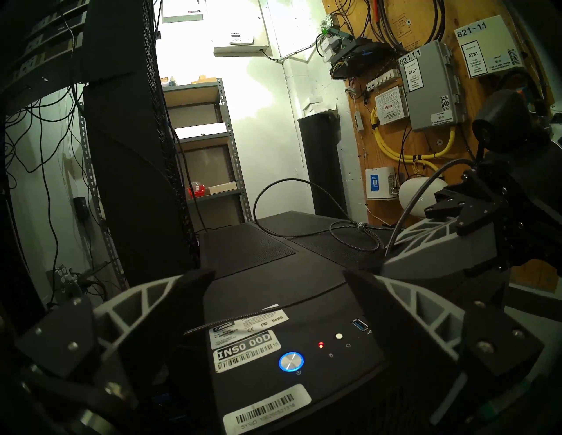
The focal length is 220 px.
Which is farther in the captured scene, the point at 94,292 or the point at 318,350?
the point at 94,292

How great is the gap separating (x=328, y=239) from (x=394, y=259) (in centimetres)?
24.4

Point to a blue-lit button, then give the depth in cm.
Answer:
(291, 361), 13.9 cm

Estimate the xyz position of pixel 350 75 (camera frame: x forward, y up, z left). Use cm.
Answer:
(123.0, 87.1, -44.3)

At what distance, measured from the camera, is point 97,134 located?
13.86 inches

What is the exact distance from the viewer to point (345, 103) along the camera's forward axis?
60.43 inches

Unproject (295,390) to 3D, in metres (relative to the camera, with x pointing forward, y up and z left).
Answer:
(0.115, -0.105, -0.009)

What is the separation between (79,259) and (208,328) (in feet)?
5.292

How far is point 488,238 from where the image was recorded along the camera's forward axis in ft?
0.358

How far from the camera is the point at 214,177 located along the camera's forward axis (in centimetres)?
165.8

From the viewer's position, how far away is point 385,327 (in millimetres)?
76

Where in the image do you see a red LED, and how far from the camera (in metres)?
(320,344), 0.149 metres

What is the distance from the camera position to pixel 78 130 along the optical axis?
4.169 ft

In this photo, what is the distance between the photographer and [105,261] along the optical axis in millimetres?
1418

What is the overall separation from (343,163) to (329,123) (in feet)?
1.126

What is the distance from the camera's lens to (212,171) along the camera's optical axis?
1.647m

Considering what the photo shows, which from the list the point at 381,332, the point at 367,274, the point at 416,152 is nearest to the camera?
the point at 381,332

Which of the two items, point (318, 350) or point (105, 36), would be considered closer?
point (318, 350)

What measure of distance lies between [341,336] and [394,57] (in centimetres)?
139.6
